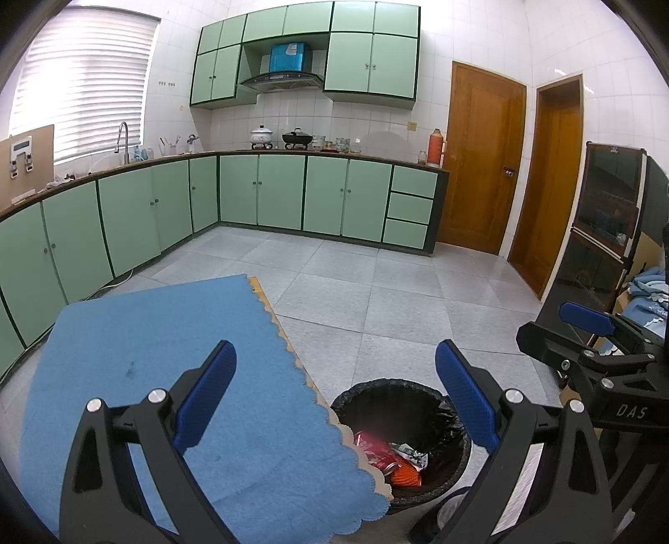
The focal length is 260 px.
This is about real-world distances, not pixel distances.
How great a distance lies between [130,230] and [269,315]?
1.615 metres

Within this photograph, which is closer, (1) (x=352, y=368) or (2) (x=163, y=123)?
(1) (x=352, y=368)

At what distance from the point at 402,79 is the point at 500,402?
7.740 ft

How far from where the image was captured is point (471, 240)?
2.578 m

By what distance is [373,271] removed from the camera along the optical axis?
1847mm

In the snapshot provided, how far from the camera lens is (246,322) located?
17.19 inches

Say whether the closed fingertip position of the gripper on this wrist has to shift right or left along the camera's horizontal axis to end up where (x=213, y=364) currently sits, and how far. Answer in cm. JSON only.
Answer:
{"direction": "left", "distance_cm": 5.0}

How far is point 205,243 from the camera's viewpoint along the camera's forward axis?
6.779 feet

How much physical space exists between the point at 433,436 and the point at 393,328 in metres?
0.768

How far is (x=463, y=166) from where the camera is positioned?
2.270 metres

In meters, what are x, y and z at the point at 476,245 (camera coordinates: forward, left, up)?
(2.589, -1.571, 0.325)

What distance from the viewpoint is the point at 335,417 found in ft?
0.986

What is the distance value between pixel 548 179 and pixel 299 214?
8.522 feet

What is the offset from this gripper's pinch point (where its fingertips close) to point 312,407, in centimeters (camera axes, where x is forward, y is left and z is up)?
(17.1, 3.2, -13.7)

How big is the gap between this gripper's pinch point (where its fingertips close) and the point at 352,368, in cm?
95.6

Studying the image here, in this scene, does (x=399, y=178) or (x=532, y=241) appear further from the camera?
(x=532, y=241)

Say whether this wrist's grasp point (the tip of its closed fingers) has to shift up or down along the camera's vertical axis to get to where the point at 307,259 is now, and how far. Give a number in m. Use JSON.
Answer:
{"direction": "up", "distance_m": 0.148}

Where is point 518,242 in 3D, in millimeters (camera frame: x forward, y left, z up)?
(2319, -1998, 356)

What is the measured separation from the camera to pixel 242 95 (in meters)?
2.045

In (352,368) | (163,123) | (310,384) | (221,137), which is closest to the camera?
(310,384)

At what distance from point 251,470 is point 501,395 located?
10.77 inches

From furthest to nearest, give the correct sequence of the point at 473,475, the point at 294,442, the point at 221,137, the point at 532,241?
the point at 221,137 → the point at 532,241 → the point at 473,475 → the point at 294,442

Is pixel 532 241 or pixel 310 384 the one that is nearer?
pixel 310 384

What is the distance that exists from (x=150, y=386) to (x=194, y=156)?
86.41 inches

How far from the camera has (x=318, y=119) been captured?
233.4 cm

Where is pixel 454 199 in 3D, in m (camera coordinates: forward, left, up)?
(2.437, -1.232, 0.794)

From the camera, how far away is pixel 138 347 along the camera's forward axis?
0.336m
